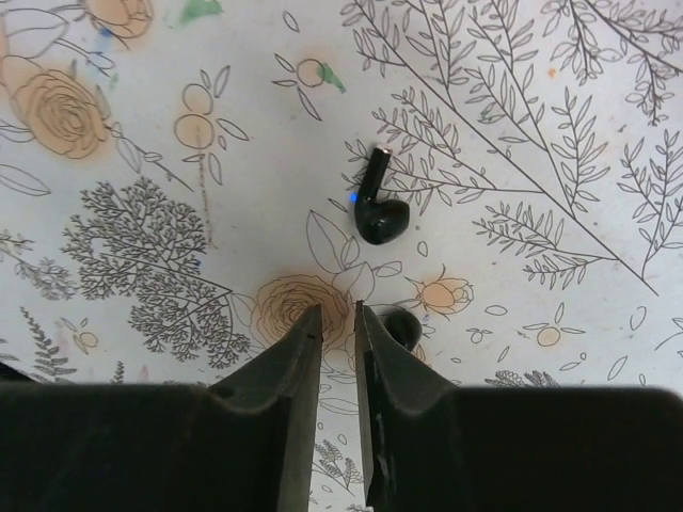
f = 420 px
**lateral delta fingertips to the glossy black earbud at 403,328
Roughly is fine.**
Right by 25 millimeters

